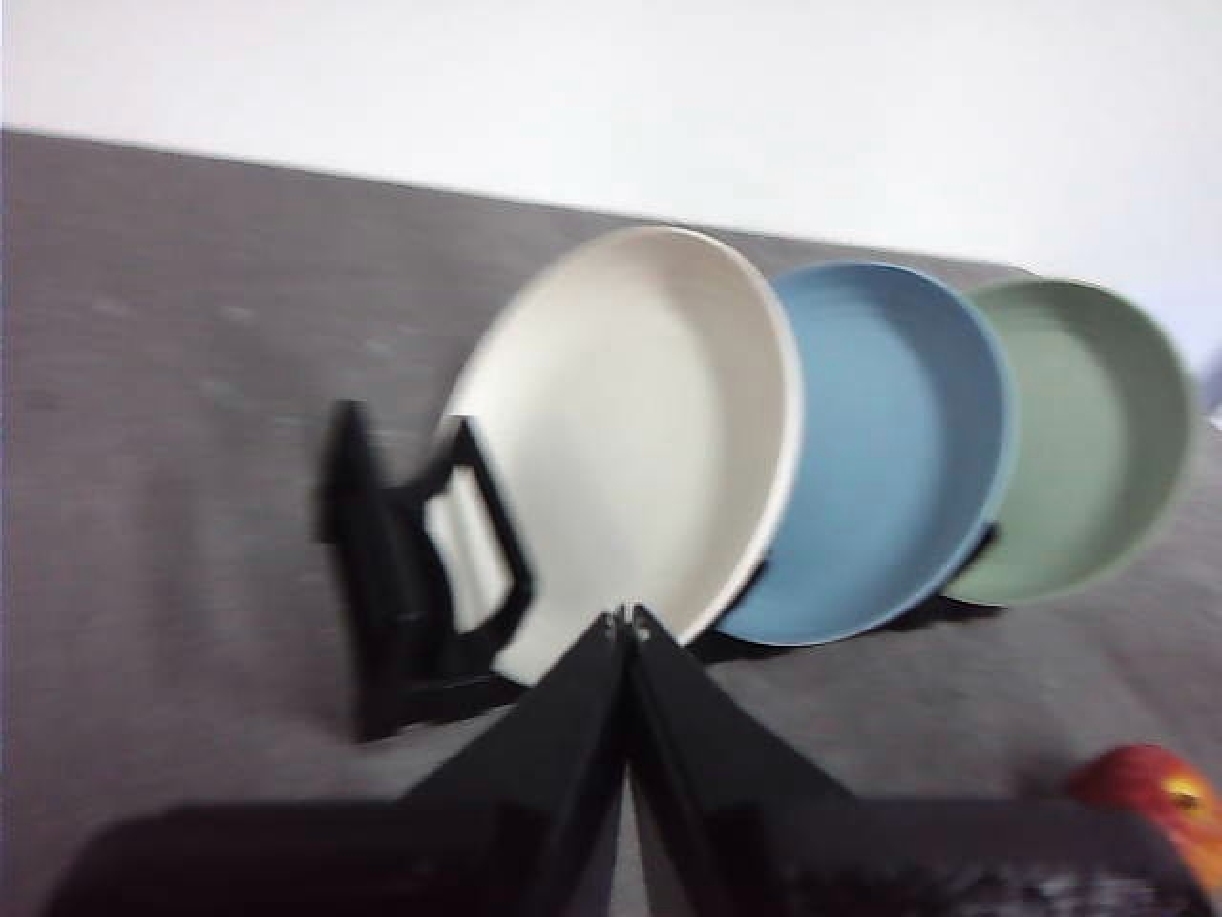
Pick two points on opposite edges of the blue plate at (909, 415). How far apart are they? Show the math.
Real size ≈ 18.2 cm
Opposite edges: (850, 636), (909, 270)
Apparent size = √((909 − 850)² + (636 − 270)²) = 371 px
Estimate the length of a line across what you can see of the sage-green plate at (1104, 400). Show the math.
Real size ≈ 17.6 cm
Opposite edges: (1064, 591), (1088, 286)
Apparent size = √((1088 − 1064)² + (591 − 286)²) = 306 px
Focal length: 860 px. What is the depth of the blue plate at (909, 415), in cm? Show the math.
Distance from the camera = focal length × real size ÷ apparent size = 860 × 18.2 ÷ 371 = 42.2 cm
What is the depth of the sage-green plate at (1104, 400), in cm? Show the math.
Distance from the camera = focal length × real size ÷ apparent size = 860 × 17.6 ÷ 306 = 49.5 cm
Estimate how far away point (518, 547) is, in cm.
35.5
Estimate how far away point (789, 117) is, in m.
0.800
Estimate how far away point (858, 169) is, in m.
0.871
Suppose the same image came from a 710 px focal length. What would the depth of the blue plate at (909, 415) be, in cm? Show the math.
Distance from the camera = focal length × real size ÷ apparent size = 710 × 18.2 ÷ 371 = 34.8 cm
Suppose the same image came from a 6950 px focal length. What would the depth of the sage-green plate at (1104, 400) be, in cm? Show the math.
Distance from the camera = focal length × real size ÷ apparent size = 6950 × 17.6 ÷ 306 = 399.7 cm
